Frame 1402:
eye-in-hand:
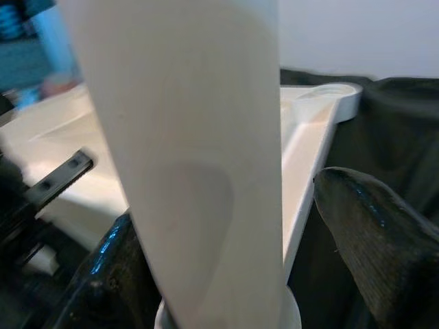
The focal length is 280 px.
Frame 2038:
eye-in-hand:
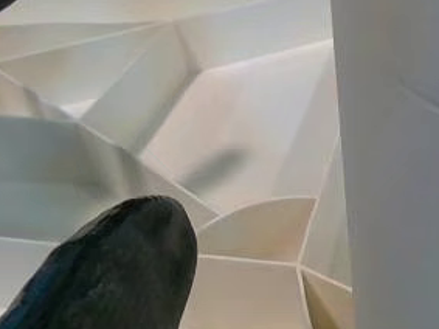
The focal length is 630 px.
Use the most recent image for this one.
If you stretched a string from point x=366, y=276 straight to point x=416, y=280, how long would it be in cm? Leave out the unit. 0.9
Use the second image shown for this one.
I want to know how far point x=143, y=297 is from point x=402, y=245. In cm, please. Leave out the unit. 3.4
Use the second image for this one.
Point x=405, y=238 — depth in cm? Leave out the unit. 8.2
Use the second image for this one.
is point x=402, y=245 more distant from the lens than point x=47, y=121 No
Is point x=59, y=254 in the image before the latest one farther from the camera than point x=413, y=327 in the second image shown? Yes
